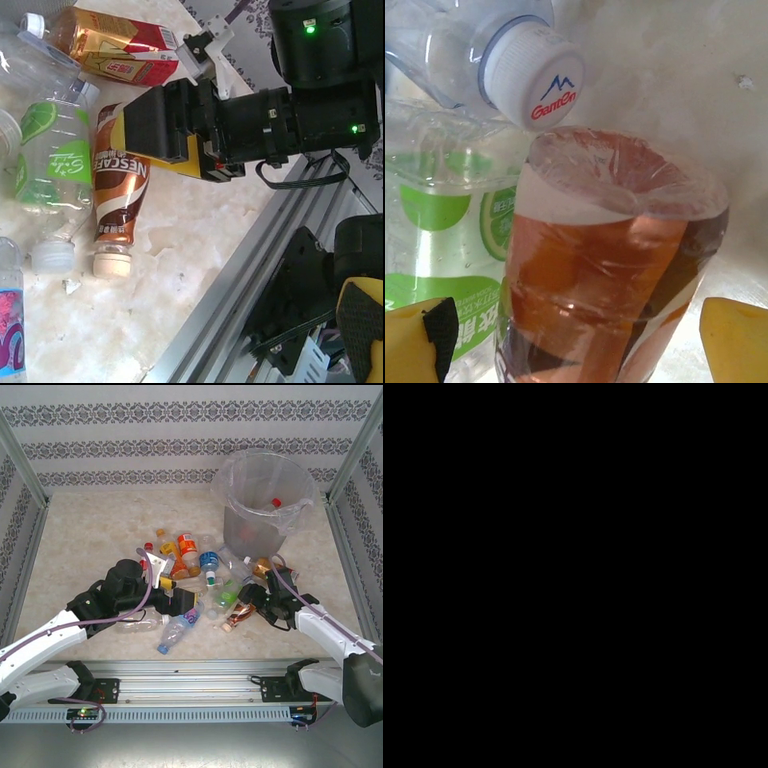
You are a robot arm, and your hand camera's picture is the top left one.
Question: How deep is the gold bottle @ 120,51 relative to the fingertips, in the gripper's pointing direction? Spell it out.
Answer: Thirty-five centimetres

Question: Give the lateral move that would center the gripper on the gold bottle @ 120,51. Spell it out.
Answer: Left three centimetres

